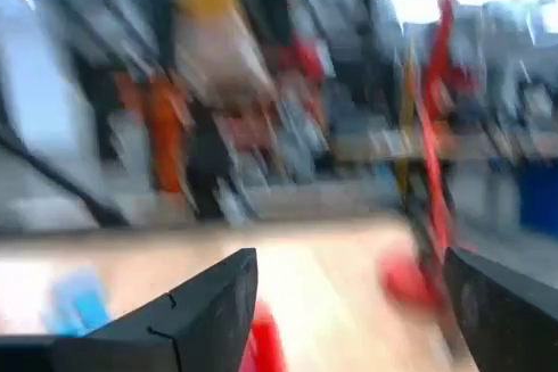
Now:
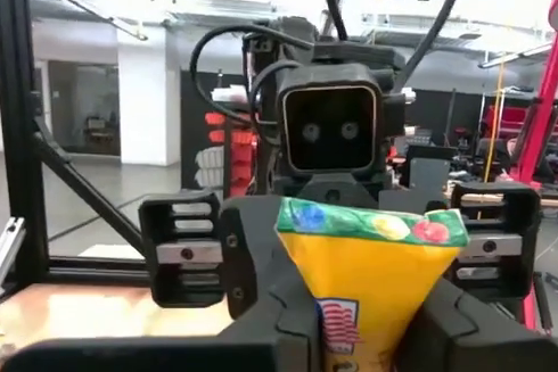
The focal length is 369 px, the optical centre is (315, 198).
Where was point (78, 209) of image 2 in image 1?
out of view
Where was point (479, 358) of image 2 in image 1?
on the gripper
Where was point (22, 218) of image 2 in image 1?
out of view
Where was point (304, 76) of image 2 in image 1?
moved
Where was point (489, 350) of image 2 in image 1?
on the gripper
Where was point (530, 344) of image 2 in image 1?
on the gripper
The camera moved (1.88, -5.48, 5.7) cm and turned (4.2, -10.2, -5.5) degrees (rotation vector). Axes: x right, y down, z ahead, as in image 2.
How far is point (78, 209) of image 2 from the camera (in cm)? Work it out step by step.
In image 1: out of view, so can't triangulate
Estimated depth ≈ 352.2 cm
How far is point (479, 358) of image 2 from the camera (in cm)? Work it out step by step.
In image 1: it moves with the camera, so can't triangulate
Estimated depth ≈ 5.0 cm
